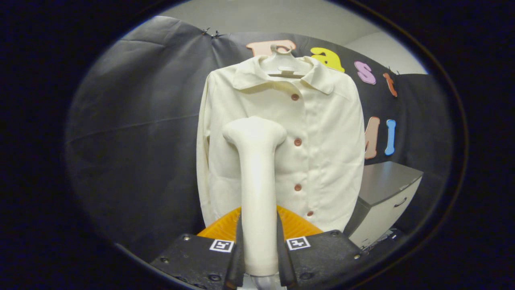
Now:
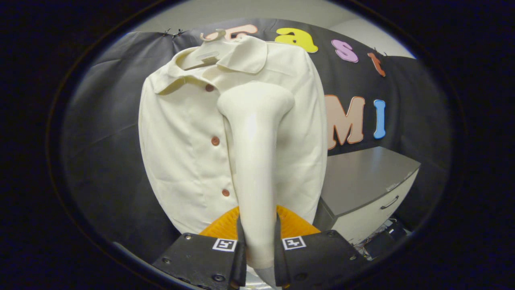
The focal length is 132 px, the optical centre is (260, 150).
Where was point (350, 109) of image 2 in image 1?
[368, 128]
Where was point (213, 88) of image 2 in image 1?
[298, 98]
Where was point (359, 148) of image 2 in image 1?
[373, 162]
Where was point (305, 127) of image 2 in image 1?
[356, 137]
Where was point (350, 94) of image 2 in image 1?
[368, 114]
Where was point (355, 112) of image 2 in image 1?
[371, 130]
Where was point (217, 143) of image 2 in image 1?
[299, 144]
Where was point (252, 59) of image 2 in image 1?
[325, 82]
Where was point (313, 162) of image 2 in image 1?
[360, 163]
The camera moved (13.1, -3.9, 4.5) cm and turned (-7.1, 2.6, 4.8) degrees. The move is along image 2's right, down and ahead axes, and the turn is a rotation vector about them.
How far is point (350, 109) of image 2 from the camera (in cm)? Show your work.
Match in image 1: (368, 128)
Lens distortion: too large to triangulate
Depth by eye ≈ 53.9 cm
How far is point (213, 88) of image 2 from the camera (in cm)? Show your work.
Match in image 1: (298, 98)
Lens distortion: too large to triangulate
Depth by eye ≈ 17.9 cm
